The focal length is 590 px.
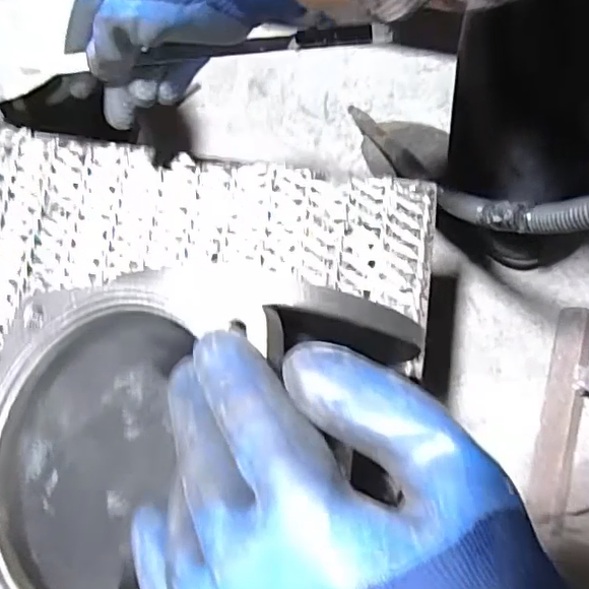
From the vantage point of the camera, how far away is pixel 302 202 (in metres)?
0.461

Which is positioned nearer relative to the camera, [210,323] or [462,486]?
[462,486]

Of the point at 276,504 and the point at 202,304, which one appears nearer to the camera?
the point at 276,504

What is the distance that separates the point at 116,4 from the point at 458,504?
0.313m

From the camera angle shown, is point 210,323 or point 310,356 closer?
point 310,356

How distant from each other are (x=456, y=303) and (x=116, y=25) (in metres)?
0.460

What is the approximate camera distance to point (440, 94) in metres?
0.724

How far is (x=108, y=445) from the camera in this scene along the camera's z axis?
32.6 centimetres

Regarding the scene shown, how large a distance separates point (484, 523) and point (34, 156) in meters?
0.443

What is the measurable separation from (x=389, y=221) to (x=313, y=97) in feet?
1.092

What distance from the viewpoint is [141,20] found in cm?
33.0

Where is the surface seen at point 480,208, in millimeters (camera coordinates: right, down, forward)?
(151, -69, 478)

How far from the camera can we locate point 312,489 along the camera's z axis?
6.26 inches

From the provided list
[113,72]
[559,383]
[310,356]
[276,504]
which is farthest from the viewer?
[559,383]

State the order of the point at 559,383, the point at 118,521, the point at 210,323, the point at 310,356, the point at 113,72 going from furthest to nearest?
the point at 559,383 → the point at 210,323 → the point at 113,72 → the point at 118,521 → the point at 310,356

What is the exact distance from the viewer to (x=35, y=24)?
1.505 ft

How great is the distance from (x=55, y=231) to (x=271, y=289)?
177mm

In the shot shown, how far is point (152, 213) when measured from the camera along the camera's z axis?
46.7 cm

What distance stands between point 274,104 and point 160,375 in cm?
47.1

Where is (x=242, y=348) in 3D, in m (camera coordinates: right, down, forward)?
(-0.019, 0.020, 0.210)

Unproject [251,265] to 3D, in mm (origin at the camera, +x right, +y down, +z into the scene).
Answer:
(-34, -22, 454)

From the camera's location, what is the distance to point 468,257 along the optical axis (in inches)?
26.34

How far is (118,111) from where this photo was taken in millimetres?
402
